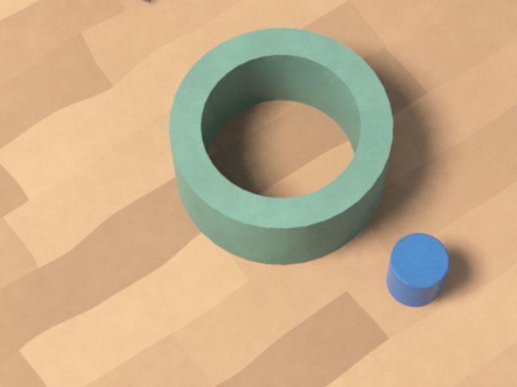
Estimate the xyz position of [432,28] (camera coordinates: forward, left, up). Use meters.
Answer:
(0.725, -0.092, 0.087)

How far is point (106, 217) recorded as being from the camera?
684 millimetres

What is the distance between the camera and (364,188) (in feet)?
2.086

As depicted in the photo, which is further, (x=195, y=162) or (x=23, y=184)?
(x=23, y=184)

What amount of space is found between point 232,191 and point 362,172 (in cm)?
6.1

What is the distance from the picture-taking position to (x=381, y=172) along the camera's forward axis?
64.0cm

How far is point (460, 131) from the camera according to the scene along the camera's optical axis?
700 mm

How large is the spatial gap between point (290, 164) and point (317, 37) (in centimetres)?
6.8

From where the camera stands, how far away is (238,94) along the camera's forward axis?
2.262ft

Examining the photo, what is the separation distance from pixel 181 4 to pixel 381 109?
14.2 centimetres

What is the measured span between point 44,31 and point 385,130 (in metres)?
0.199

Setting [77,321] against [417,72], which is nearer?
[77,321]

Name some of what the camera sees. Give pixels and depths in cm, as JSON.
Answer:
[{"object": "cylinder", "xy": [417, 269], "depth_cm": 63.9}]

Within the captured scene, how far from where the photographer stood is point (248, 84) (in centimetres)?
68.5

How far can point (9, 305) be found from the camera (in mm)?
666

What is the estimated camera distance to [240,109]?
0.705 metres

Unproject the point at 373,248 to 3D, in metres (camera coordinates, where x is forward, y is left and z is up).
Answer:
(0.675, -0.057, -0.027)
